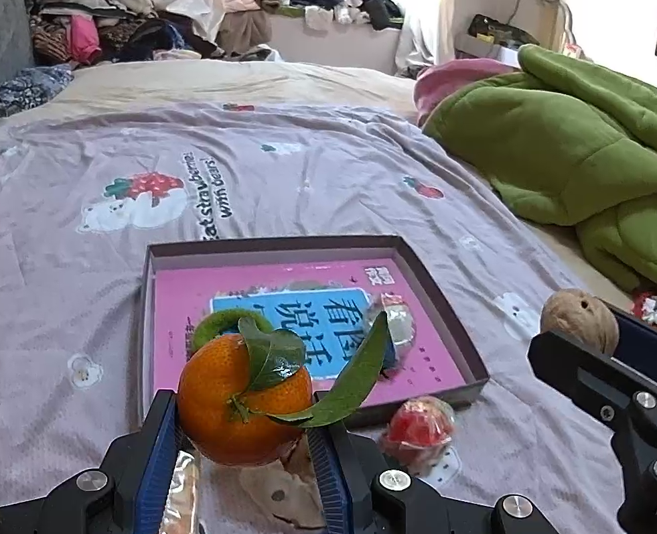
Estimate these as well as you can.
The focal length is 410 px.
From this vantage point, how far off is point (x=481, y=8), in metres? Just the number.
2.657

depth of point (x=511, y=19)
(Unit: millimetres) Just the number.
2715

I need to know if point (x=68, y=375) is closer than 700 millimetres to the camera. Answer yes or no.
Yes.

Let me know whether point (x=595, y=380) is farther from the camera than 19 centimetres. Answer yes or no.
No.

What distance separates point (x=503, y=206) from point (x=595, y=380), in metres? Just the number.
0.627

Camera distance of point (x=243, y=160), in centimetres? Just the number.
66.4

